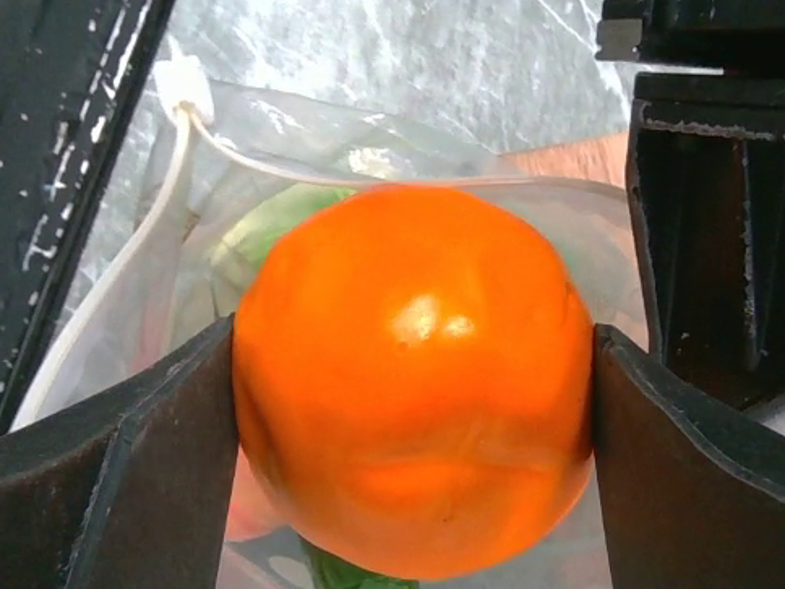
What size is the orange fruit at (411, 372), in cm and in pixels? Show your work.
Real size ≈ 7.2 cm
Edges: (411, 185), (411, 578)
Size in pixels = 578 - 185 = 393 px
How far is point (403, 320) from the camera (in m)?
0.117
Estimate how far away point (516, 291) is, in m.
0.126
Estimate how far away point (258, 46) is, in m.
0.368
